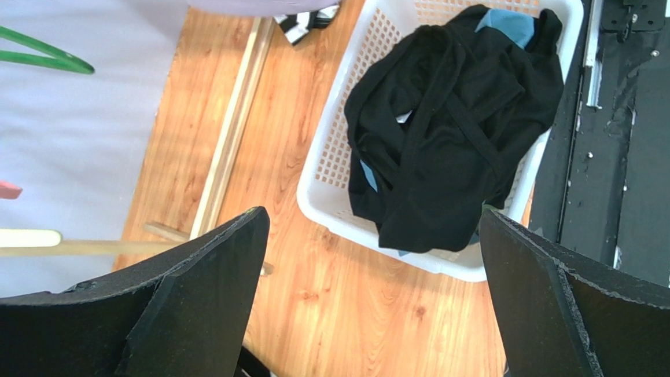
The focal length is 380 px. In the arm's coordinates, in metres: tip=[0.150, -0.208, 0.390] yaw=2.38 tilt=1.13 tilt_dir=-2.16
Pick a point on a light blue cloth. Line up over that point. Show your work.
Light blue cloth: pixel (512, 22)
Going straight down, the gripper lands at: (453, 242)
Error right in the picture ≈ 0.065 m
Error up in the picture ≈ 0.251 m
Picture right, in the arm's axes = (cos(yaw), sin(yaw)) = (cos(2.38), sin(2.38)) = (-0.724, 0.690)
Picture up, in the arm's axes = (-sin(yaw), cos(yaw)) = (-0.690, -0.724)
Move = error right × picture right + error up × picture up = 0.065 × (-0.724, 0.690) + 0.251 × (-0.690, -0.724) = (-0.220, -0.137) m
New position = tip + move = (0.150, -0.208) + (-0.220, -0.137) = (-0.070, -0.345) m
Distance to move = √((-0.220)² + (-0.137)²) = 0.259 m
Already lined up (within 0.02 m)? 0.259 ≥ 0.02, so no
